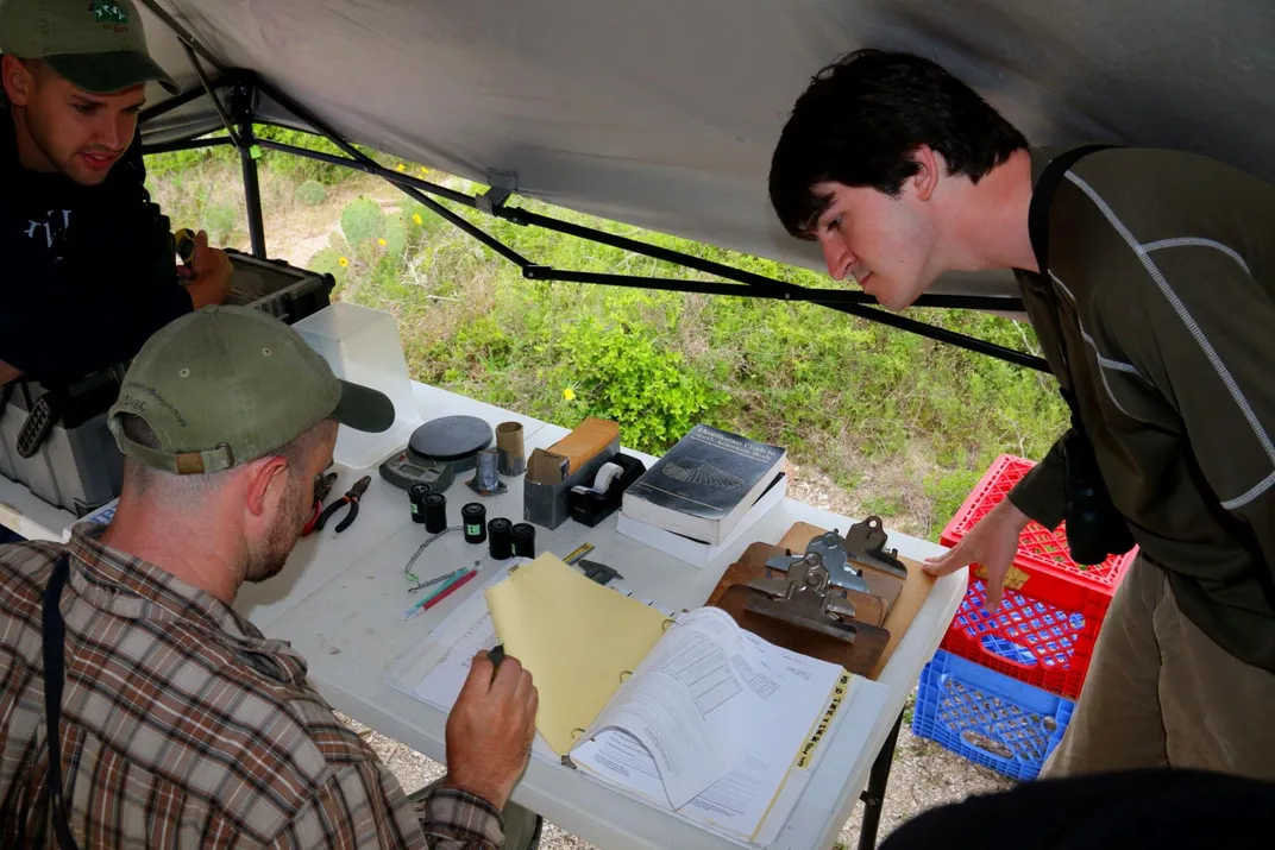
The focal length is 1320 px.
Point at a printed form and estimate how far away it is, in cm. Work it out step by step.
Pixel: (709, 718)
Edges: (584, 766), (836, 667)
Size in pixels = sqrt((836 - 584)^2 + (766 - 667)^2) = 271 px
Actual size ≈ 31.0 cm
Depth = focal length * actual size / size in pixels = 1320 * 31.0 / 271 = 151.0 cm
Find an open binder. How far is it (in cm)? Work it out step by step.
Pixel: (669, 698)
Edges: (489, 606), (810, 767)
Size in pixels = sqrt((810 - 489)^2 + (767 - 606)^2) = 359 px
Actual size ≈ 42.1 cm
Depth = focal length * actual size / size in pixels = 1320 * 42.1 / 359 = 154.8 cm
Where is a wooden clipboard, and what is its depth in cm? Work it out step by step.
Pixel: (873, 579)
Edges: (726, 571), (912, 619)
Size in pixels = sqrt((912 - 726)^2 + (619 - 571)^2) = 192 px
Actual size ≈ 26.0 cm
Depth = focal length * actual size / size in pixels = 1320 * 26.0 / 192 = 178.8 cm
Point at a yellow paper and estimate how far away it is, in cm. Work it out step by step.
Pixel: (570, 641)
Edges: (534, 560), (601, 710)
Size in pixels = sqrt((601 - 534)^2 + (710 - 560)^2) = 164 px
Actual size ≈ 20.5 cm
Depth = focal length * actual size / size in pixels = 1320 * 20.5 / 164 = 165.0 cm
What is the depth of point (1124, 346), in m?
1.316
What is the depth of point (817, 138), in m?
1.527
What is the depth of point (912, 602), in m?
1.768
